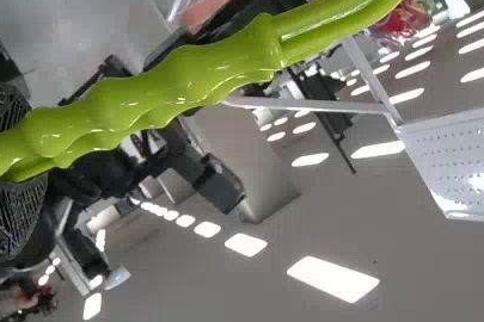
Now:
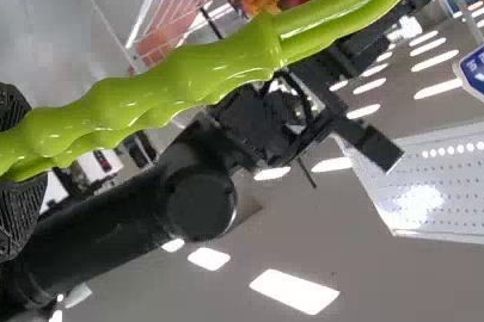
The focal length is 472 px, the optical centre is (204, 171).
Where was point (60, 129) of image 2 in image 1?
moved
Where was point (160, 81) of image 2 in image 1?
moved
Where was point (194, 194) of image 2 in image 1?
moved
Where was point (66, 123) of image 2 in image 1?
moved
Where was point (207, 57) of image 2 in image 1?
moved
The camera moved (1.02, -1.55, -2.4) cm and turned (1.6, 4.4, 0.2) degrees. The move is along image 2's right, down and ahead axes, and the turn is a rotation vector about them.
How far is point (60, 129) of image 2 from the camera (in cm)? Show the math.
In image 1: it moved, so can't triangulate
Depth by eye ~ 12.9 cm
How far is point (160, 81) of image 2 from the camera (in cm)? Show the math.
In image 1: it moved, so can't triangulate
Depth by eye ~ 12.3 cm
